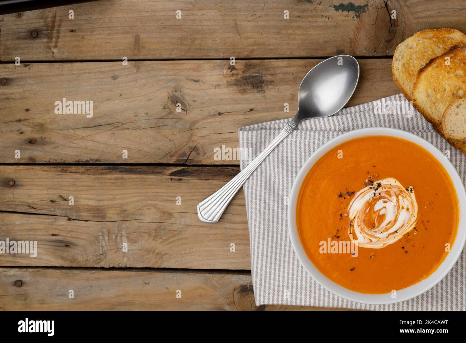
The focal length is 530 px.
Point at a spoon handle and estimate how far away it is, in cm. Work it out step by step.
Pixel: (236, 183)
Edges: (200, 219), (294, 122)
Apparent size = √((294 − 200)² + (219 − 122)²) = 135 px
Real size ≈ 12.7 cm
Distance from the camera = focal length × real size / apparent size = 530 × 12.7 / 135 = 49.9 cm
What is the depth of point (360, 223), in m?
0.447
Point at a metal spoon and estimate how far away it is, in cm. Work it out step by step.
Pixel: (310, 105)
Edges: (201, 220), (355, 59)
Apparent size = √((355 − 201)² + (220 − 59)²) = 223 px
Real size ≈ 20.4 cm
Distance from the camera = focal length × real size / apparent size = 530 × 20.4 / 223 = 48.5 cm
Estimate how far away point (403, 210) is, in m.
0.442
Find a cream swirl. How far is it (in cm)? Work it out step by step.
Pixel: (381, 214)
Edges: (352, 239), (411, 187)
Apparent size = √((411 − 352)² + (239 − 187)²) = 79 px
Real size ≈ 6.6 cm
Distance from the camera = focal length × real size / apparent size = 530 × 6.6 / 79 = 44.3 cm
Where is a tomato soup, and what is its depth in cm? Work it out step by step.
Pixel: (377, 214)
Edges: (298, 229), (457, 198)
Apparent size = √((457 − 298)² + (229 − 198)²) = 162 px
Real size ≈ 13.6 cm
Distance from the camera = focal length × real size / apparent size = 530 × 13.6 / 162 = 44.5 cm
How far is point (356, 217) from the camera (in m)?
0.447
